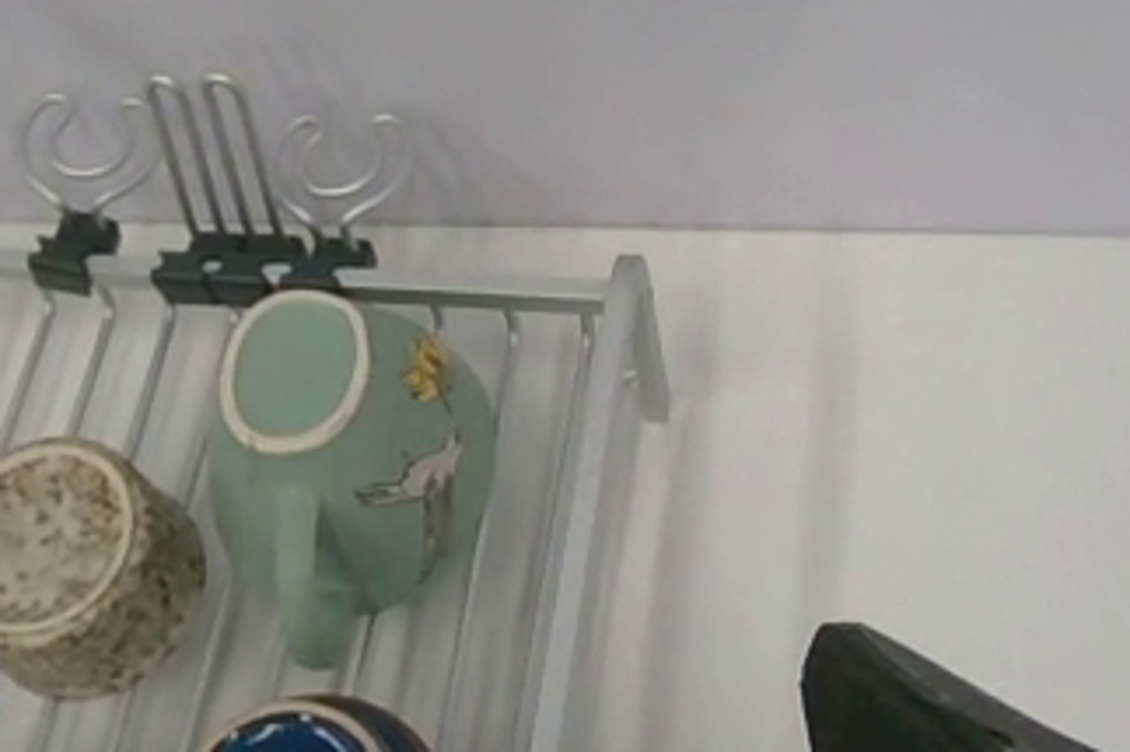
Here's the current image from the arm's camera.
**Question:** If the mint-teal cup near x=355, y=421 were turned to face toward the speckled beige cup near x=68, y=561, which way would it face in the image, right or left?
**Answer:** left

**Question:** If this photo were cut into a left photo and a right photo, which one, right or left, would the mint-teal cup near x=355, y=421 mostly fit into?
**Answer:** left

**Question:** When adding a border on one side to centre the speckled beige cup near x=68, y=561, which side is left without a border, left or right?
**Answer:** right

